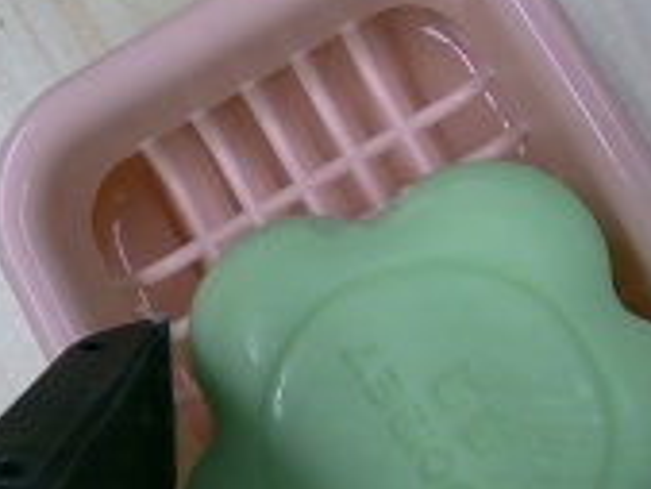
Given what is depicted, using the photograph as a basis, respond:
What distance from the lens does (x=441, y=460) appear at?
3.50 inches

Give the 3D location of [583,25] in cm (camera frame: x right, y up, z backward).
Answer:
(4.4, 3.7, -14.4)

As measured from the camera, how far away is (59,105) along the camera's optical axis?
0.392 ft

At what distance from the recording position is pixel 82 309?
0.12m

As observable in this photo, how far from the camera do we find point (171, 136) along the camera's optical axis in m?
0.13

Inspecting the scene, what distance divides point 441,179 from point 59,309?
0.06m

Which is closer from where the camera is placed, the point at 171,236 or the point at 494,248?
the point at 494,248

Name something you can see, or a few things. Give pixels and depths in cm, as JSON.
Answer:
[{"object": "green flower-shaped soap", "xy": [441, 429], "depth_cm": 8.9}, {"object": "pink soap dish", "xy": [67, 140], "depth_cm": 12.0}]

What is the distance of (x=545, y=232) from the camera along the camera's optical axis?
0.09m

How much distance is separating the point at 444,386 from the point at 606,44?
0.266 ft

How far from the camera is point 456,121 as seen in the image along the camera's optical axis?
0.421 feet

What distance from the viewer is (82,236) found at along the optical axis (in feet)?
0.40

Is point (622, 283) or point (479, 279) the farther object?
point (622, 283)

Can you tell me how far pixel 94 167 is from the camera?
0.403ft

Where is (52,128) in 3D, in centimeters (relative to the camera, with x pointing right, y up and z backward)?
(-3.8, 1.6, -11.9)

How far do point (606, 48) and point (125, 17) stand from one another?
85mm
